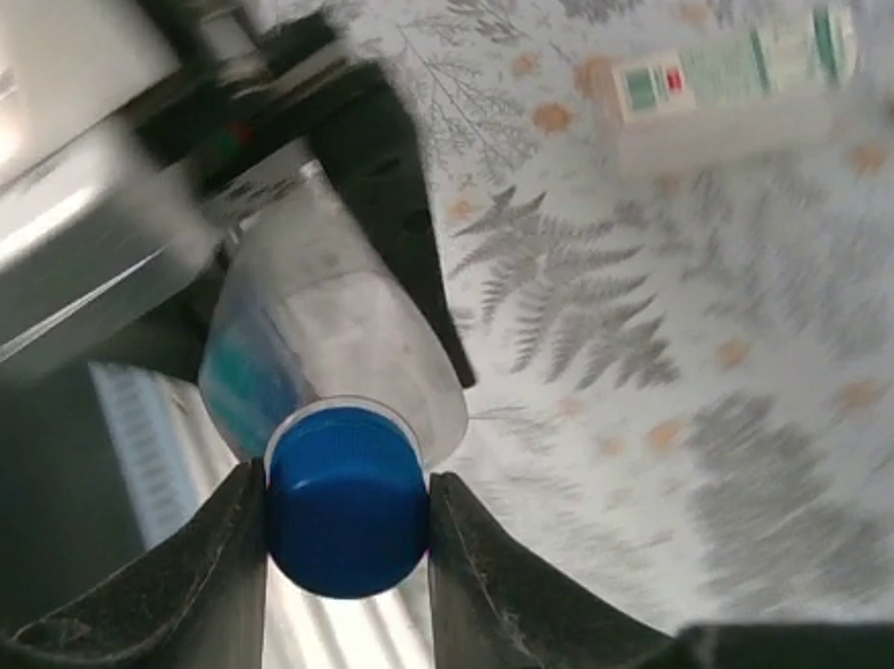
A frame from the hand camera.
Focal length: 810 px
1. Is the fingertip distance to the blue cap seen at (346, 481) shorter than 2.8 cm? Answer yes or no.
Yes.
